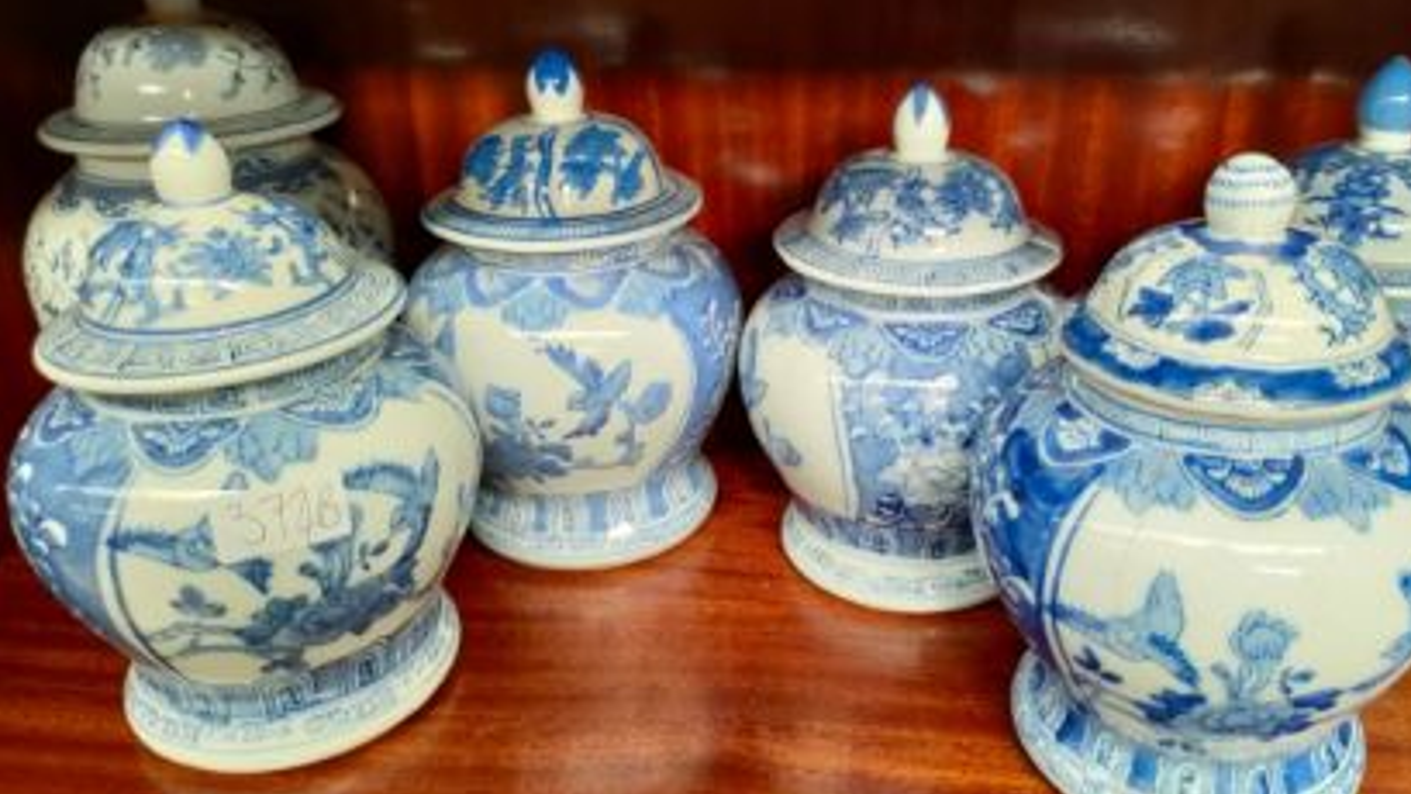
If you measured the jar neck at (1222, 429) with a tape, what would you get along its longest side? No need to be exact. 11 centimeters
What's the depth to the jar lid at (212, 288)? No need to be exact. 68 centimeters
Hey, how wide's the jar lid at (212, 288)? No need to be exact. 13 centimeters
